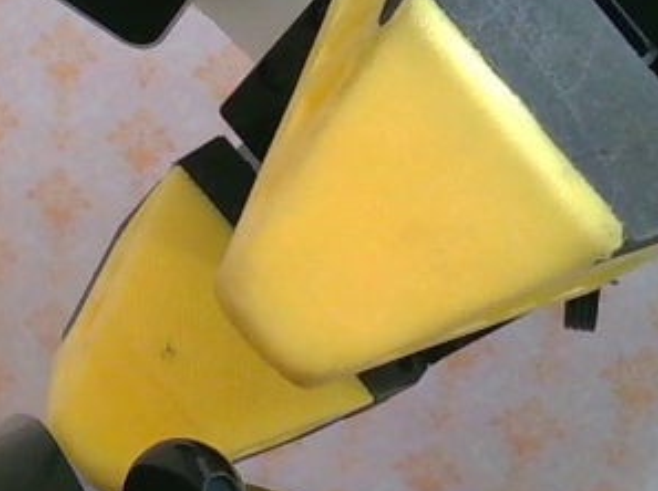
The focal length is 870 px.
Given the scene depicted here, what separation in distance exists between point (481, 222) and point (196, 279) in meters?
0.07

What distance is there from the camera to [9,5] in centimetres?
70.4

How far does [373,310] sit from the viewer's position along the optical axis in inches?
3.50

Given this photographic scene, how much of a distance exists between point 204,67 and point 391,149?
63.0 cm

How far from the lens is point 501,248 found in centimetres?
9.0

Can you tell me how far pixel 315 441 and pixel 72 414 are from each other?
0.66 metres

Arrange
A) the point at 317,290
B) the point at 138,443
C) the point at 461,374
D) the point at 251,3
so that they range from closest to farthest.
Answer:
1. the point at 317,290
2. the point at 138,443
3. the point at 251,3
4. the point at 461,374

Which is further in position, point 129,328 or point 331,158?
point 129,328

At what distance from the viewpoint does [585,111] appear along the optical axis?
0.10m

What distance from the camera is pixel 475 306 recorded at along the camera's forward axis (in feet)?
0.29

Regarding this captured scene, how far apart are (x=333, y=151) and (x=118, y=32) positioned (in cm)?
10.3

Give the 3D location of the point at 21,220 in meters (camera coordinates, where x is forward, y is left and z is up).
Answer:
(0.754, 0.274, 0.023)

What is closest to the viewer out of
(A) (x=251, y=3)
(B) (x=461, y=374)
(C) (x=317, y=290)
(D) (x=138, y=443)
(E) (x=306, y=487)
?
(C) (x=317, y=290)

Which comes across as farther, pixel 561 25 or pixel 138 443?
pixel 138 443

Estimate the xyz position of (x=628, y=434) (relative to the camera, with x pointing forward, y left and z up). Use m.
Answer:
(0.723, -0.240, -0.154)

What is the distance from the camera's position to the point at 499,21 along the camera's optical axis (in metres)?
0.10

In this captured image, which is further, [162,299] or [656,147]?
[162,299]

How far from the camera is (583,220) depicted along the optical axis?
0.09 metres

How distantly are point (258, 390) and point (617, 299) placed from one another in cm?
59.5

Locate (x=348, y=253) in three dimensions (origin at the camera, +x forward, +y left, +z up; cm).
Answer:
(8.9, -0.2, -0.1)

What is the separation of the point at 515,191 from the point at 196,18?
631mm

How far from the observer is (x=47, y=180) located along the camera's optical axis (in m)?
0.74

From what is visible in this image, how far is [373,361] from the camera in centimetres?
9.0
